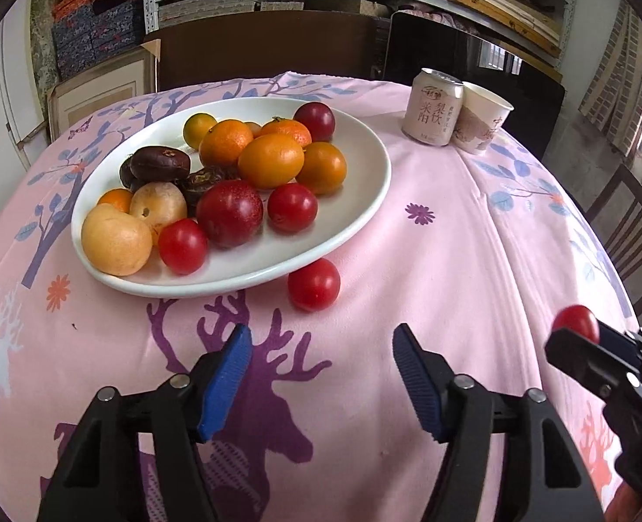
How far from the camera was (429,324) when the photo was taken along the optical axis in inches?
5.84

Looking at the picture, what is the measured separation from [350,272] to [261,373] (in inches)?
3.18

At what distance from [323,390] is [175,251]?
0.10m

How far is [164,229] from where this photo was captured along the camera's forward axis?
0.13m

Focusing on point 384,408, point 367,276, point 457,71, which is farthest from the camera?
point 457,71

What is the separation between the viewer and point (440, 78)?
8.88 inches

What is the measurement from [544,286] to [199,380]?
0.814 ft

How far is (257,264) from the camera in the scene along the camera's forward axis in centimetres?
15.1

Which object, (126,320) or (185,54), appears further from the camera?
(185,54)

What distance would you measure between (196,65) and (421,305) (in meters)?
1.09

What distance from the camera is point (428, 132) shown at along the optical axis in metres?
0.27

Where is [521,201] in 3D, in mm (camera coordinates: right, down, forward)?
(224, -67, 234)

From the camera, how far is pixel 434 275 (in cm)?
17.1

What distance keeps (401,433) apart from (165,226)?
0.556 feet

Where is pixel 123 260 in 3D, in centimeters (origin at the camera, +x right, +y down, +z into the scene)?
(-9.6, 0.0, 10.5)

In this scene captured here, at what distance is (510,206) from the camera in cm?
22.6

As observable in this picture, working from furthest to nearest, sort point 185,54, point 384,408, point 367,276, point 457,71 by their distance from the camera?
point 457,71 → point 185,54 → point 367,276 → point 384,408

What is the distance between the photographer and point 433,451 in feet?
0.34

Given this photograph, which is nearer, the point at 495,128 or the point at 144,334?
the point at 144,334

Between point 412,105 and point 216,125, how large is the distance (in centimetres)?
22.4

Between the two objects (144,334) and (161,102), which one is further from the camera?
(161,102)

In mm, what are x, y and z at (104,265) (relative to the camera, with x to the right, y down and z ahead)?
(-107, 2, 101)

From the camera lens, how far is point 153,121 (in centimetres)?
28.7
